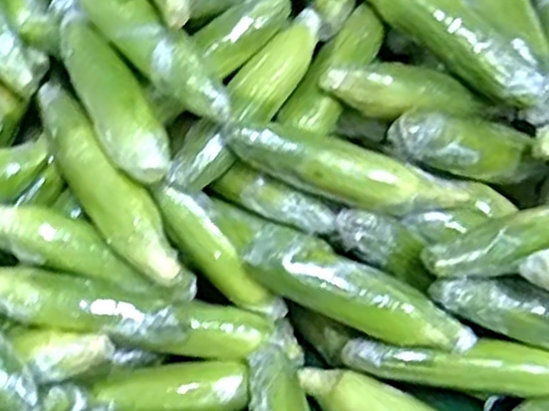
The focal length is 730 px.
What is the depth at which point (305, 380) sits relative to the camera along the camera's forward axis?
74.6 cm

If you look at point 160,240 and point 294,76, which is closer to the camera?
point 160,240

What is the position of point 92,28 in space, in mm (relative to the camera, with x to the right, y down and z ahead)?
(-177, -172, 704)

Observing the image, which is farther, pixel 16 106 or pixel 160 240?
pixel 16 106

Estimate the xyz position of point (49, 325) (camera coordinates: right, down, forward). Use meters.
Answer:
(-0.205, 0.110, 0.640)

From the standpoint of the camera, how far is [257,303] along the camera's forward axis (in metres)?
0.726

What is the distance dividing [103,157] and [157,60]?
0.100 metres

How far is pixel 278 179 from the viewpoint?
711mm

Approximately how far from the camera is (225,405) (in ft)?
2.305

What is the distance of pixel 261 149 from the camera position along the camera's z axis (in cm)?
68.9

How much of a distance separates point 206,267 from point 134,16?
0.247 m

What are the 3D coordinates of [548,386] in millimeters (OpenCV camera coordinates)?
(249, 170, 726)

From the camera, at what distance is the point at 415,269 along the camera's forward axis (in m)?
0.729

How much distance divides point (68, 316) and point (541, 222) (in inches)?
17.17

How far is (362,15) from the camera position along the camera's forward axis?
80.3 cm

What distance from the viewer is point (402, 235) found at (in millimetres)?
727

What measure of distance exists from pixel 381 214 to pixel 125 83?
0.271 metres

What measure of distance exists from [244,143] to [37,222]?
20.6 cm

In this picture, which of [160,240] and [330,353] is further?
[330,353]

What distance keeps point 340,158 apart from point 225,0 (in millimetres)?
195

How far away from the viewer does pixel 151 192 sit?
0.672m
